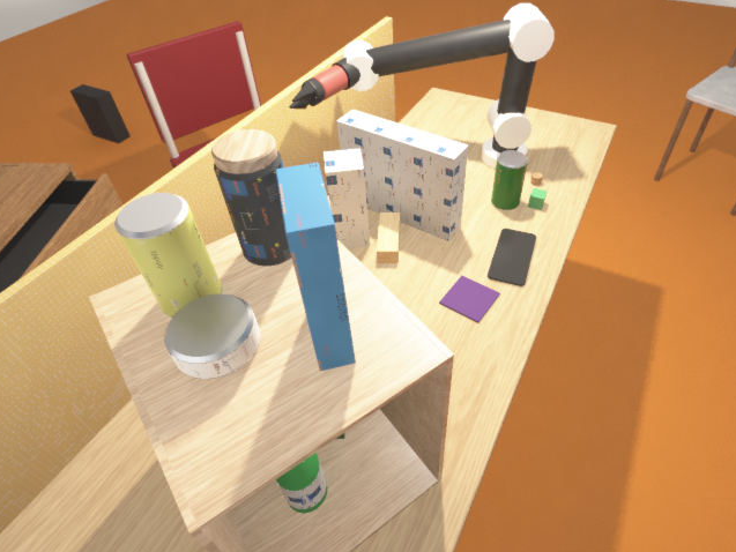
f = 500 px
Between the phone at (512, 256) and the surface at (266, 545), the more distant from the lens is the phone at (512, 256).
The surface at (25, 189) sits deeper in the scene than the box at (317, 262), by 110.2 cm.
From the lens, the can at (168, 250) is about 47.3 cm away.
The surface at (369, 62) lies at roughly 118.6 cm from the camera.
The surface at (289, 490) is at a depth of 63.3 cm.
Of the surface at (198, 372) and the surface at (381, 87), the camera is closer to the surface at (198, 372).
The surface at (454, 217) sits 103.3 cm from the camera.
